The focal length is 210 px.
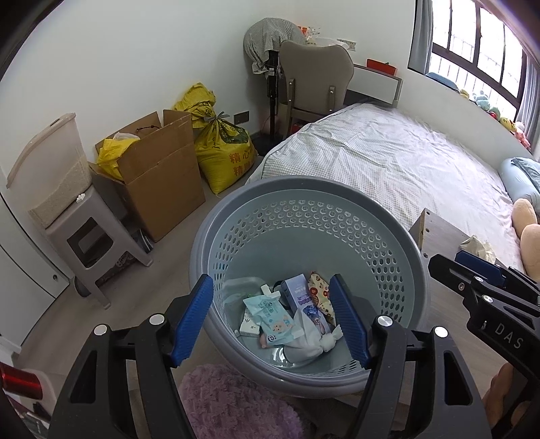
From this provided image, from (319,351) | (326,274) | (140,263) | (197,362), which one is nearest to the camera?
(319,351)

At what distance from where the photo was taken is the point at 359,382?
115 mm

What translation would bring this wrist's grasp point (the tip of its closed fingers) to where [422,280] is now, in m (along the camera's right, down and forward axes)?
(0.169, 0.021, 0.051)

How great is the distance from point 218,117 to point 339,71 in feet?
2.405

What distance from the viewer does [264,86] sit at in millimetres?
1379

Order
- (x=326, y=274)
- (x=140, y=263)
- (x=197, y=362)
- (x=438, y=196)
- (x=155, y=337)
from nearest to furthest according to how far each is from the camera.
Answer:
(x=155, y=337), (x=326, y=274), (x=438, y=196), (x=197, y=362), (x=140, y=263)

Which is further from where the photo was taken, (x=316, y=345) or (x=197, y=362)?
(x=197, y=362)

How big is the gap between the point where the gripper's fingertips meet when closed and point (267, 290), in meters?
0.296

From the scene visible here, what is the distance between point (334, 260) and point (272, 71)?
1315 mm

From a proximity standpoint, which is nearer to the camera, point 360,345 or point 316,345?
point 360,345

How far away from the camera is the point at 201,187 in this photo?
1.074 meters

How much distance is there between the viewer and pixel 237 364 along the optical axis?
0.122m

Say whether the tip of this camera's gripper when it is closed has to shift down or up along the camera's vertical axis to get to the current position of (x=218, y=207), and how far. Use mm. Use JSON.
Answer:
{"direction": "up", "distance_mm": 59}

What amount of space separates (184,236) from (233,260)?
816 millimetres

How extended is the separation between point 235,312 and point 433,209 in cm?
55.5

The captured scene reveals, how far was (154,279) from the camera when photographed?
83.5 centimetres

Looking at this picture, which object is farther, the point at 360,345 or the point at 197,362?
the point at 197,362

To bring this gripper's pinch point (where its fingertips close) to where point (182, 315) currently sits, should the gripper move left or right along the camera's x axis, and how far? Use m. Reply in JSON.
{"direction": "left", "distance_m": 0.038}

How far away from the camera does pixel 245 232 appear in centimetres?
28.3

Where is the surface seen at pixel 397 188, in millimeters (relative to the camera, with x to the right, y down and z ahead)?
(338, -111, 472)

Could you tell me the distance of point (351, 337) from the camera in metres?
0.077

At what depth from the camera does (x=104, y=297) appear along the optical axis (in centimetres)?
67.8

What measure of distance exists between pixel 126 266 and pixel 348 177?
1.014 m

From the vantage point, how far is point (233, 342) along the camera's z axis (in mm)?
130

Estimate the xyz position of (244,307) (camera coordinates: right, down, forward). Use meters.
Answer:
(-0.052, 0.151, 0.384)

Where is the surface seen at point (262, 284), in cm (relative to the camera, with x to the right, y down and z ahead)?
(-1.8, 11.2, 41.6)

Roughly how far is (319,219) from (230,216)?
14.7 cm
